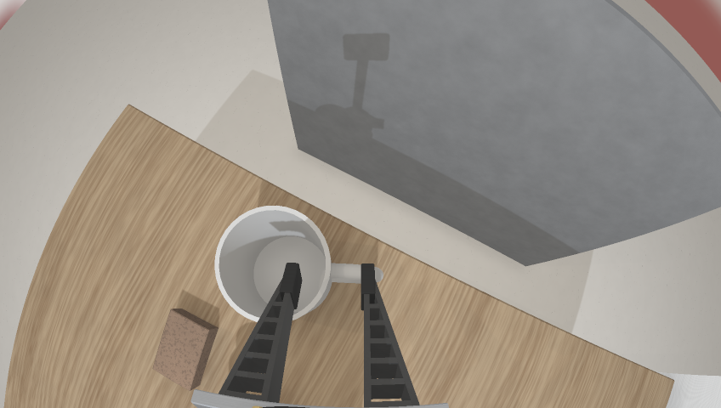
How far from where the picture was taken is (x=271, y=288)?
0.251 m

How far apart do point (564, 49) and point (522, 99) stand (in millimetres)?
119

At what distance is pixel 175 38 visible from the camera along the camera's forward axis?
3.865ft

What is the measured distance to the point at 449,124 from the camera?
560 mm

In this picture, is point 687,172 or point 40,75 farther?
point 40,75

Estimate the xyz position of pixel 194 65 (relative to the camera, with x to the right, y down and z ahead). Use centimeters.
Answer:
(-72.9, -61.0, 113.0)

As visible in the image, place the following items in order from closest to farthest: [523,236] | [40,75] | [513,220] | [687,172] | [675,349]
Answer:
[687,172]
[513,220]
[523,236]
[675,349]
[40,75]

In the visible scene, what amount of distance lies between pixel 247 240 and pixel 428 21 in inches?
14.57

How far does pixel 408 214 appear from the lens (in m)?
1.002

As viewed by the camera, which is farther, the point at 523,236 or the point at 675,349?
the point at 675,349

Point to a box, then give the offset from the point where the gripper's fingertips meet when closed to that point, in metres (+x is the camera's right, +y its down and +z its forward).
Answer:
(184, 348), offset (-0.131, 0.086, 0.057)

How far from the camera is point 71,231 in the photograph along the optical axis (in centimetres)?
24.7

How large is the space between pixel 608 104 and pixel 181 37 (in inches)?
64.25

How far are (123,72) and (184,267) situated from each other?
1.483 m

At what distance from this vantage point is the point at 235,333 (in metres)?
0.240

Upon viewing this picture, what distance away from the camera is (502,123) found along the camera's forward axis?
48.3 centimetres

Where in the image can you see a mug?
[266, 256]

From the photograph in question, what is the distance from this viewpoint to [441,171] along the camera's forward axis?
72.6 centimetres

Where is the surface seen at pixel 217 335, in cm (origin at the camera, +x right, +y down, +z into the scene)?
(-12.7, 11.6, 23.8)
